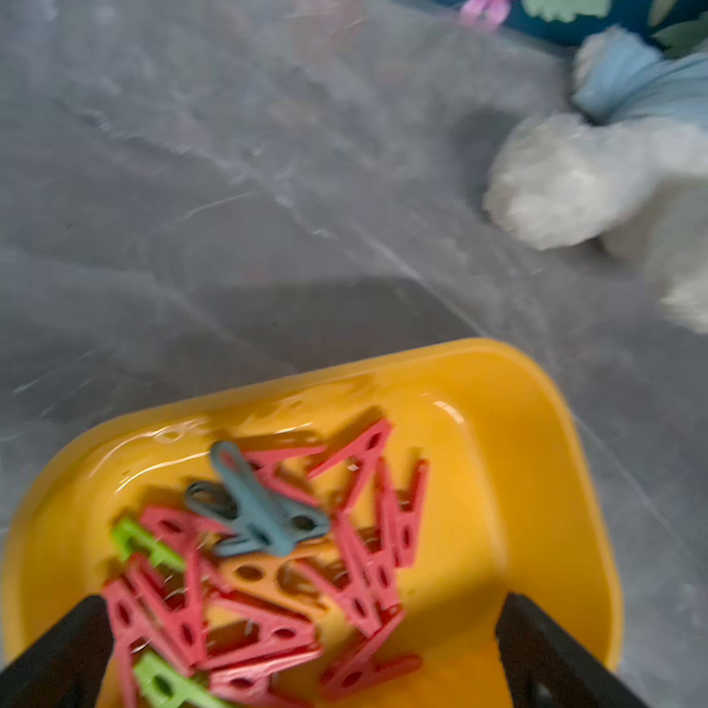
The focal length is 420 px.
**To line the green clothespin located at column 167, row 687 up vertically with the red clothespin located at column 355, row 671 in the picture, must the green clothespin located at column 167, row 687 slide to the left?**
no

**If x-coordinates increased from the right edge toward the left edge, would the red clothespin located at column 355, row 671 have a lower x-coordinate than the green clothespin located at column 167, row 687?**
yes

